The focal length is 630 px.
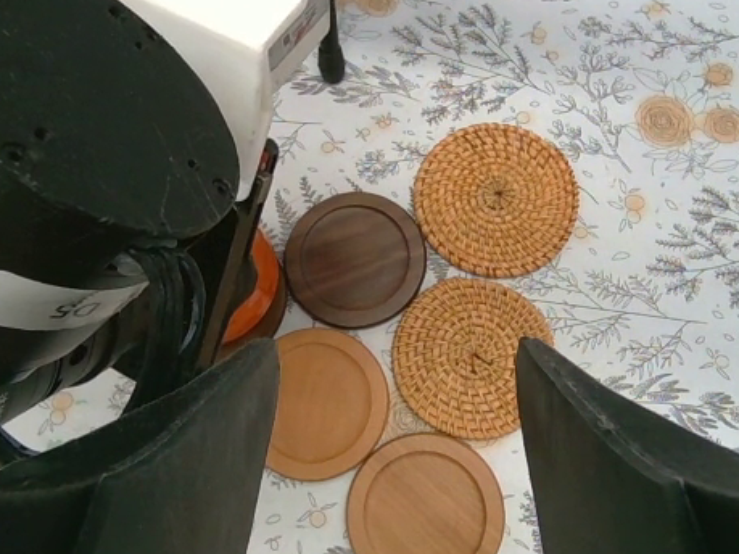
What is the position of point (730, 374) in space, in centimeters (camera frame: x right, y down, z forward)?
(22.0, 5.9, 37.2)

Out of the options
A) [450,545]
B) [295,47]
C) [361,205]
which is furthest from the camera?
[361,205]

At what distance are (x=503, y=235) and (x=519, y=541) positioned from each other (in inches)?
7.17

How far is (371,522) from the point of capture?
359mm

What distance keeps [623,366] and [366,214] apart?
186mm

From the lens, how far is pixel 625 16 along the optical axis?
44.4 cm

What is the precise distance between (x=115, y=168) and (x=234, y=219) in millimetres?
94

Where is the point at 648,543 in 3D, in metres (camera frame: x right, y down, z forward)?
(0.032, 0.030, 0.070)

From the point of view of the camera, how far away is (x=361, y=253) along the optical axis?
0.403m

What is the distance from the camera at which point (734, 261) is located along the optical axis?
39.0 cm

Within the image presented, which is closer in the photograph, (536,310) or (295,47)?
(295,47)

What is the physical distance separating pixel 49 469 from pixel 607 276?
0.370 m

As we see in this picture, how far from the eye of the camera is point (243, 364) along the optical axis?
0.125 meters

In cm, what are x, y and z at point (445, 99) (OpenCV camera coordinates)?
(5.3, -12.3, 43.5)

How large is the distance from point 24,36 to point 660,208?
387 millimetres

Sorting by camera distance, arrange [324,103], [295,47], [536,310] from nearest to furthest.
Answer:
[295,47] → [536,310] → [324,103]

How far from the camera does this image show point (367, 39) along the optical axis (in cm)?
45.2

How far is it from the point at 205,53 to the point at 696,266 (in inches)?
13.42

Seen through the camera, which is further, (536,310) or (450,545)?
(536,310)

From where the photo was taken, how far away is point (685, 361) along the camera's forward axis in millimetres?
376

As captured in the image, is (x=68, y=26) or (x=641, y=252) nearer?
(x=68, y=26)

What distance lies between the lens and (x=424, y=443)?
367mm

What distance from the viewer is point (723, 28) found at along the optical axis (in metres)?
0.437
